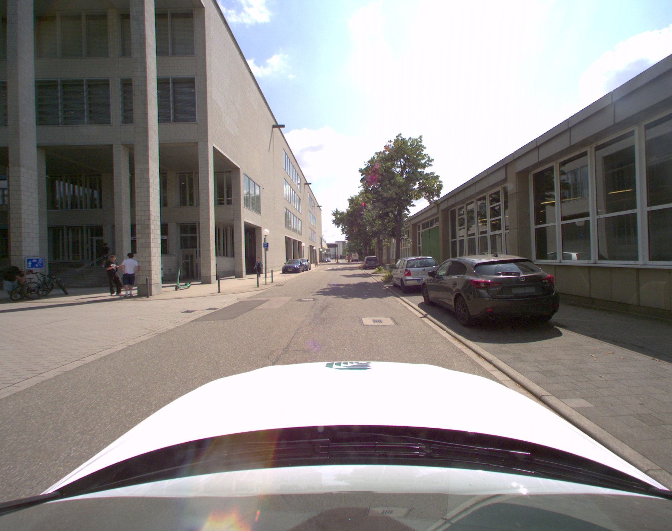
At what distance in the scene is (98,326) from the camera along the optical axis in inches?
287

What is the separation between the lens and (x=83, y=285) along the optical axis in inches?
726

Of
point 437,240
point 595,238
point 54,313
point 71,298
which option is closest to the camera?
point 595,238

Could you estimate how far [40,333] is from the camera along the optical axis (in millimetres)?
6664

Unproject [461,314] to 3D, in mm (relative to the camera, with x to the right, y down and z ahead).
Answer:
(2679, 1019, 5894)

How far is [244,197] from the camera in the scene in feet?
78.3

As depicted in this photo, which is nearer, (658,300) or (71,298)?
(658,300)

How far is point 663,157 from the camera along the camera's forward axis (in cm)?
660

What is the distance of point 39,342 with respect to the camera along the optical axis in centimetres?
602

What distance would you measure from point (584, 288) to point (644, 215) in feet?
7.30

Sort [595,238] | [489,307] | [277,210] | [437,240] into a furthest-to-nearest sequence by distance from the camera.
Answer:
[277,210] > [437,240] > [595,238] > [489,307]

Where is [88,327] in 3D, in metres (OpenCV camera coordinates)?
(-6.18, 1.52, 7.23)

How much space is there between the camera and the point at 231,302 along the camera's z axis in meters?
11.1

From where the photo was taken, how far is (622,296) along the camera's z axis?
6.29 meters

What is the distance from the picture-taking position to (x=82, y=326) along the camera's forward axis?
23.9 feet

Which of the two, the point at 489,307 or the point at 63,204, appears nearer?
the point at 489,307

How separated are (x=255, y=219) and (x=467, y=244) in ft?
62.9

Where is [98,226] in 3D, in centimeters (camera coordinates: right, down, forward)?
(-1957, -321, 2352)

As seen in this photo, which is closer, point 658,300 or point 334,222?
point 658,300

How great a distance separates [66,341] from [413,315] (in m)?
7.63

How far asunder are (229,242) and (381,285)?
17.7 metres

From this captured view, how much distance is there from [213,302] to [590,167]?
41.9 feet

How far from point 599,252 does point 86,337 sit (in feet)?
44.3
